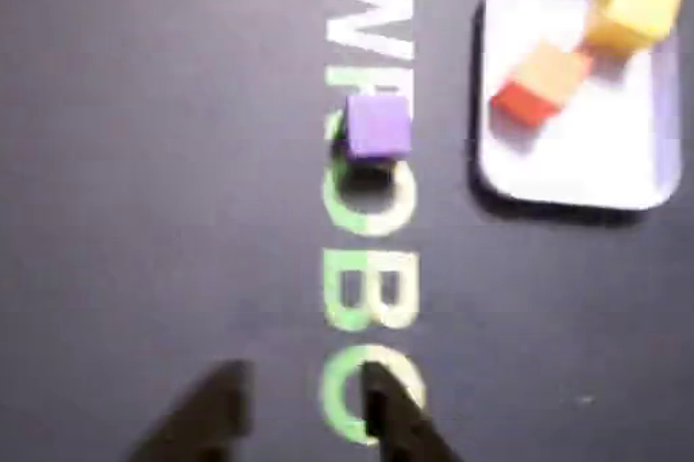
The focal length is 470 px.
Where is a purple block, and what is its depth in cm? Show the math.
Pixel: (378, 124)
Endpoints: (346, 126), (411, 126)
Size in pixels = 411 − 346 = 65 px
Physical size ≈ 3.0 cm
Depth = focal length × physical size / size in pixels = 470 × 3.0 / 65 = 21.7 cm
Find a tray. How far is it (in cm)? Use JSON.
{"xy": [647, 162], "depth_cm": 23.7}
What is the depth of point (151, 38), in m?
0.239
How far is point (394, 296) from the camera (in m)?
0.231
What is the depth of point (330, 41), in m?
0.243
